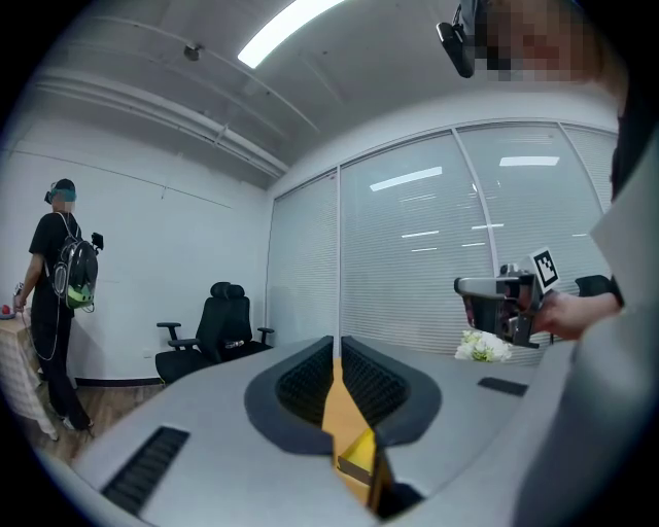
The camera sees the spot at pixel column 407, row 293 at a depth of 97.0 centimetres.
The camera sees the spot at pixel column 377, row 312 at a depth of 107.0 centimetres.
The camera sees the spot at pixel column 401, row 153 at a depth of 109.0 centimetres.
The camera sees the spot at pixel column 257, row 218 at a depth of 210.5 centimetres.
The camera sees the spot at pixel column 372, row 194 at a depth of 120.9 centimetres.
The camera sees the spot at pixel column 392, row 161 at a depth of 113.0 centimetres.
